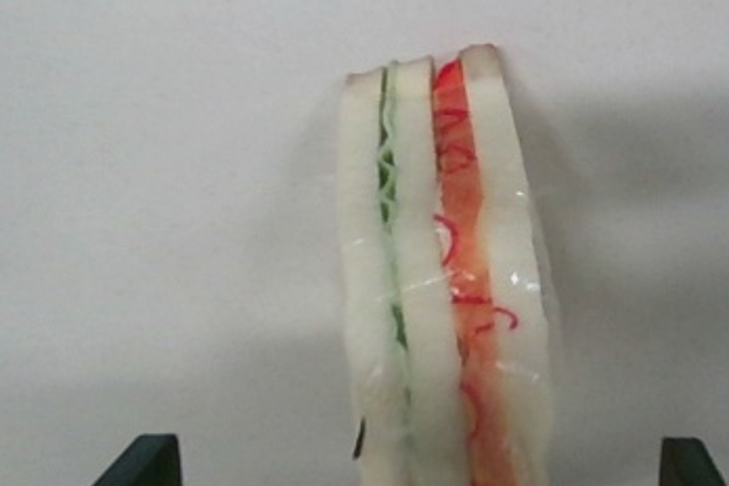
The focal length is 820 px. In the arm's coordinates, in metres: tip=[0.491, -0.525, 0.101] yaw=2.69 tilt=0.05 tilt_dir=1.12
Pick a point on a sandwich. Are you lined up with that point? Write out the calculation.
Sandwich: pixel (445, 327)
Where the gripper would land: (433, 401)
Offset right in the image ≈ 0.002 m
Offset up in the image ≈ 0.012 m
Image right, in the arm's axes = (cos(yaw), sin(yaw)) = (cos(2.69), sin(2.69)) = (-0.900, 0.436)
Image up, in the arm's axes = (-sin(yaw), cos(yaw)) = (-0.436, -0.900)
Move = offset right × image right + offset up × image up = 0.002 × (-0.900, 0.436) + 0.012 × (-0.436, -0.900) = (-0.007, -0.010) m
New position = tip + move = (0.491, -0.525) + (-0.007, -0.010) = (0.484, -0.535) m
Length of the move = √((-0.007)² + (-0.010)²) = 0.012 m
Lined up (within 0.02 m)? 0.012 < 0.02, so yes
